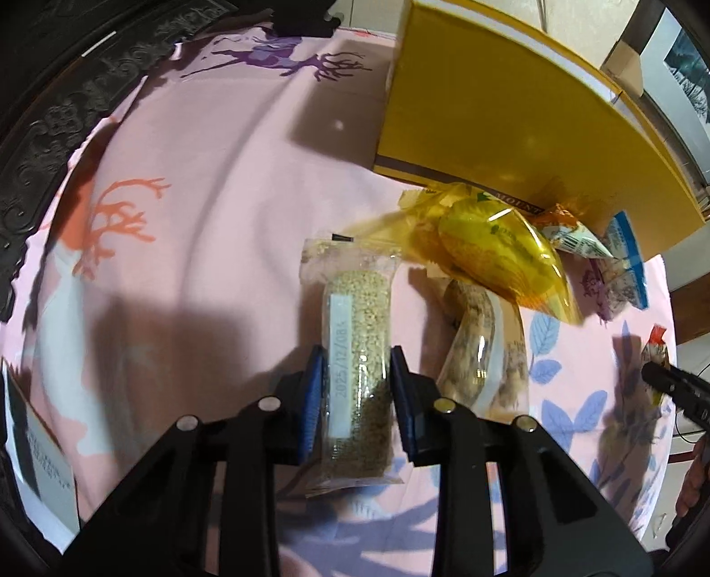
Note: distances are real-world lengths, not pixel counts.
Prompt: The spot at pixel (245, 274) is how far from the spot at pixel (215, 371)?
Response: 5.5 cm

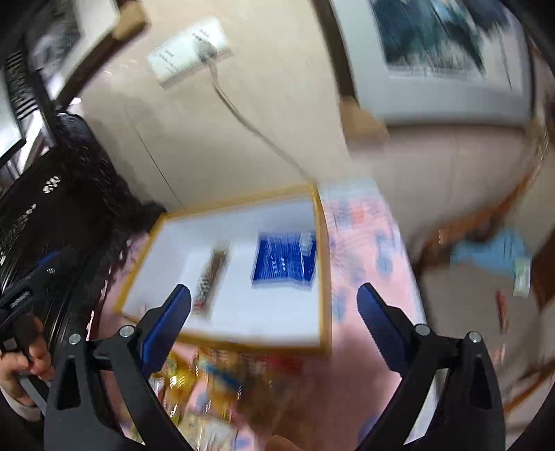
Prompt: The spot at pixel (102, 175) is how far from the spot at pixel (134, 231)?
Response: 21.2 cm

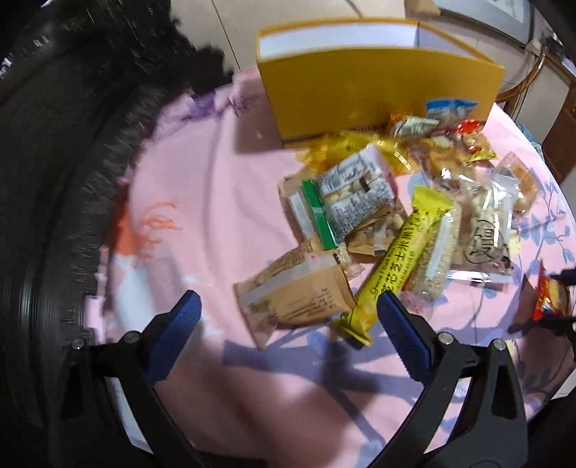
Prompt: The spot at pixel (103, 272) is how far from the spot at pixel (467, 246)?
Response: 42.6 cm

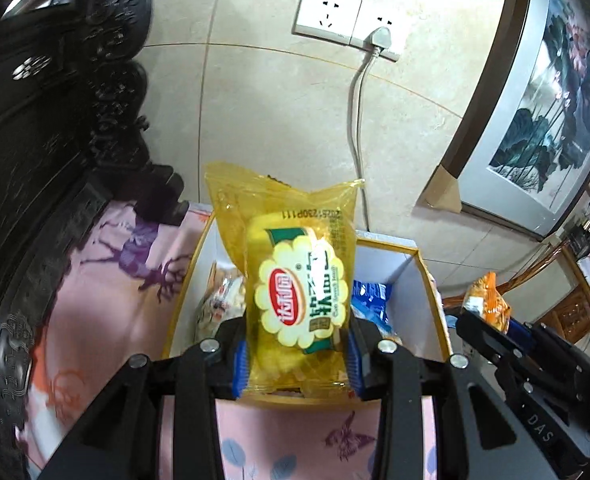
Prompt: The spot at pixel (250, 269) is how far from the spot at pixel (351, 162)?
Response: 40.3 cm

